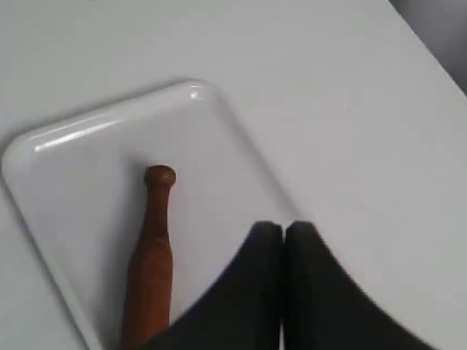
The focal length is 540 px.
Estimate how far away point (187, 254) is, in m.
0.41
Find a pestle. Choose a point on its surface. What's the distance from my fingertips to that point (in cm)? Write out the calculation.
Where the fingertips would meet: pixel (283, 289), depth ≈ 12.0 cm
Pestle: pixel (153, 252), depth ≈ 37.9 cm
Forward = object depth − fingertip depth = 37.9 − 12.0 = 25.9 cm
Right of the fingertips ≈ -8.7 cm
Down from the fingertips ≈ 4.7 cm
Distance = √(forward² + right² + down²) = √(25.9² + (-8.7)² + 4.7²) = 27.7 cm
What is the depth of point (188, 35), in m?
0.53
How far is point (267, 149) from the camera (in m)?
0.49
